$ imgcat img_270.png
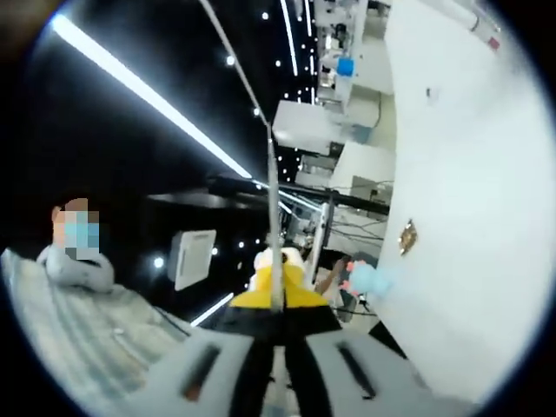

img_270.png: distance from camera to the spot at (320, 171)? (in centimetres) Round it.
About 545 cm.
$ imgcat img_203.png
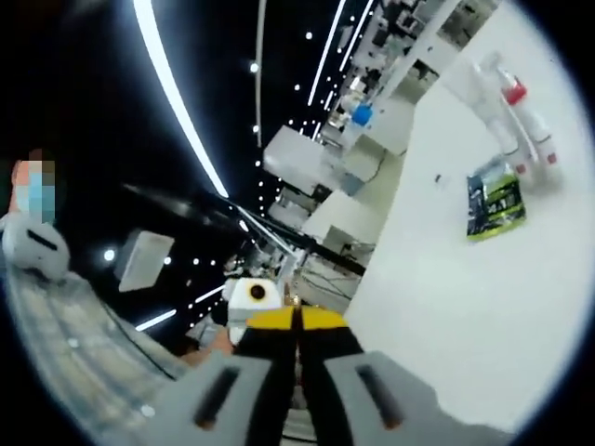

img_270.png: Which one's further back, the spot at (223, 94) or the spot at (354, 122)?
The spot at (354, 122).
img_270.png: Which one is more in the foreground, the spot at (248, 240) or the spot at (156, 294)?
The spot at (156, 294).
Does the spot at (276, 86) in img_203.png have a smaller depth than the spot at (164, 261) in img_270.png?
No.
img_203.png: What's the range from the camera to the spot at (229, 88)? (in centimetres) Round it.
About 233 cm.
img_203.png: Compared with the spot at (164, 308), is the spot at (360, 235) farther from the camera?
No.
